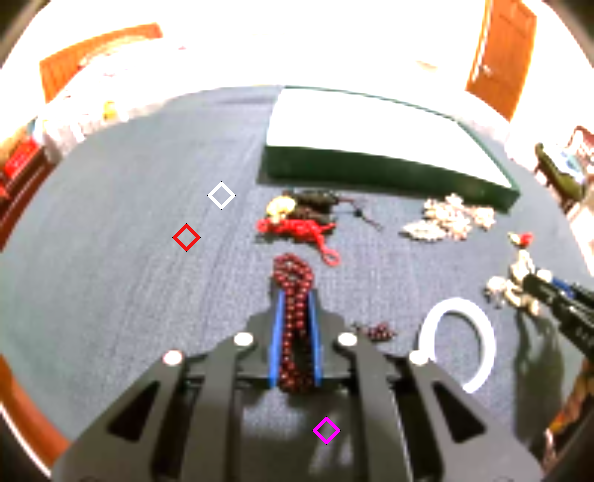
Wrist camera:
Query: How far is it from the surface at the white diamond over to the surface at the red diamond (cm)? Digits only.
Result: 5.1
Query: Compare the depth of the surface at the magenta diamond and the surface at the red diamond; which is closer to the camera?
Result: surface at the magenta diamond
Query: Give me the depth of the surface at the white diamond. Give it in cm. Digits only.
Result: 18.9
